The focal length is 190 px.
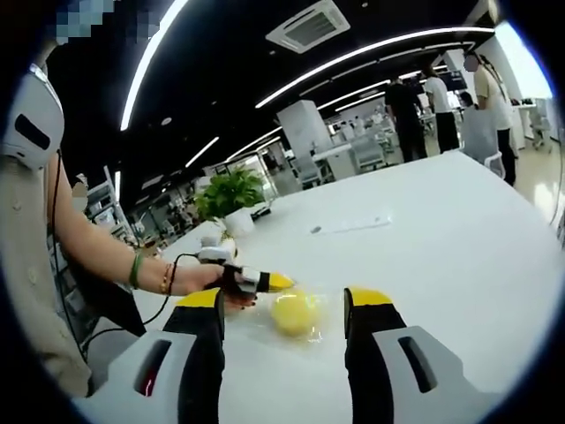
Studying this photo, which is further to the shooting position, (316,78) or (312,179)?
(316,78)

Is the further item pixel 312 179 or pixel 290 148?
pixel 290 148

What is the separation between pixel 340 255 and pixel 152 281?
41.2 cm

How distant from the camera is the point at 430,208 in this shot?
0.40 meters

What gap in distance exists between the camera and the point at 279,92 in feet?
12.21

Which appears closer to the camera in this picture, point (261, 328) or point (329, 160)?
point (261, 328)

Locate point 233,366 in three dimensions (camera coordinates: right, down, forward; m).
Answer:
(-0.088, 0.277, 0.233)

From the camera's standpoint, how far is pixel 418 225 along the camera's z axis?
372 mm

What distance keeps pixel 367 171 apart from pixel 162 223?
5.78 meters

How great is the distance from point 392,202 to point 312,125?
514.4 cm

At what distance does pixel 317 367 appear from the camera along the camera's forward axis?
0.19 meters

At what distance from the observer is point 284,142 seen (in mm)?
5454

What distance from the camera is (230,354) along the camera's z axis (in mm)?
261

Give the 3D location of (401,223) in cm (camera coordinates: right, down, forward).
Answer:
(30.9, 3.9, 42.0)

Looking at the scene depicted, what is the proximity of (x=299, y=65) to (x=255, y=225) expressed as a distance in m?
3.59

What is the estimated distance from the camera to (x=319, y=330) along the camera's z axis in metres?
0.26

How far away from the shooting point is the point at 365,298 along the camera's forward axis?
0.09 meters

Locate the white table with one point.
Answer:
[459, 230]

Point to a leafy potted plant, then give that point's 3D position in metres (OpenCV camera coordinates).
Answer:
(231,196), at (-0.245, -0.059, 0.857)
